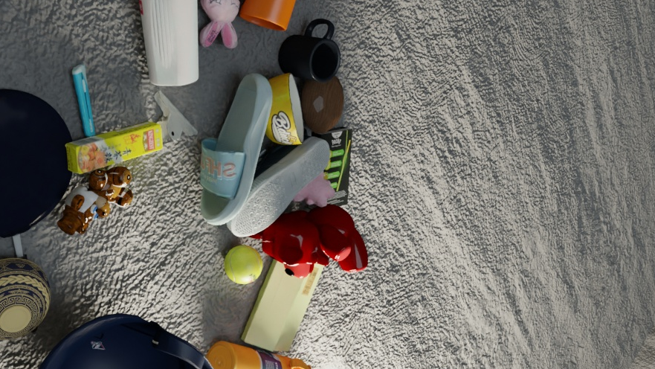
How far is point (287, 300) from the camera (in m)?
1.244
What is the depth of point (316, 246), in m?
1.111
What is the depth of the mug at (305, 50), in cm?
113.9
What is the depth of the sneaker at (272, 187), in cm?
114.0
